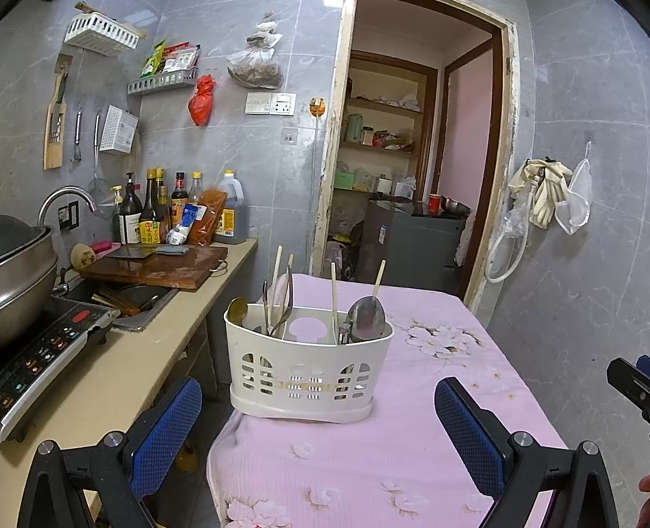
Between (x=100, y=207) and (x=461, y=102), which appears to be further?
(x=461, y=102)

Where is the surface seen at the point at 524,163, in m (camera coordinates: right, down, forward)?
(0.771, -0.419, 0.845)

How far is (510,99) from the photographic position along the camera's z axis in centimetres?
84.8

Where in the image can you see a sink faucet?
[68, 189]

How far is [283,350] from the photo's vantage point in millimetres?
269

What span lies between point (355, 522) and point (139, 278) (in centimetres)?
63.5

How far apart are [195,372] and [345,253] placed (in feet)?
4.511

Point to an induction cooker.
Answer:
[34, 359]

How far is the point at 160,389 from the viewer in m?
0.322

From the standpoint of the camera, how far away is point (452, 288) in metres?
1.533

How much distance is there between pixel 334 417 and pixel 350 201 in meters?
2.032

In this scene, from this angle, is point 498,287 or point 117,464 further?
point 498,287

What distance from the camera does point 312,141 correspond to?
3.036ft

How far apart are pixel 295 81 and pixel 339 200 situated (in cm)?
139.5

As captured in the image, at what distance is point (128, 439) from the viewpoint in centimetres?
5.6

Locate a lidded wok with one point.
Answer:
(0,258)

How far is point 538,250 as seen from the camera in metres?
0.871

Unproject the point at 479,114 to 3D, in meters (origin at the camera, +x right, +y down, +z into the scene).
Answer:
(0.928, -0.942, 1.355)

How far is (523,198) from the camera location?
33.55 inches

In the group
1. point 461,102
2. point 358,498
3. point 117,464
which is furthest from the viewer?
point 461,102
